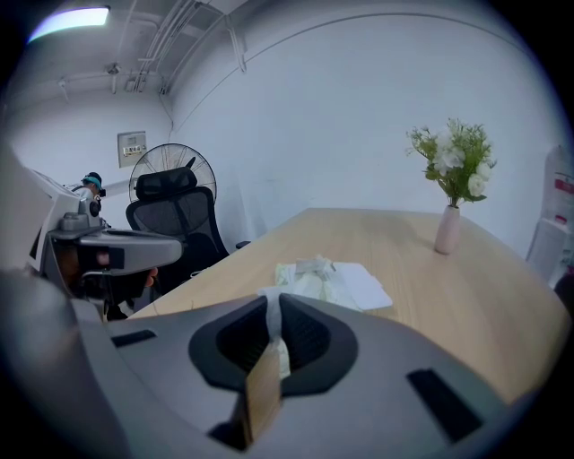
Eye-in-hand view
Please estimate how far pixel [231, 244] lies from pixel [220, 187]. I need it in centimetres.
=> ~67.4 cm
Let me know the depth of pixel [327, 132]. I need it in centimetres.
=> ~68.1 cm
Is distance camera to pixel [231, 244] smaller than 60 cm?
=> no
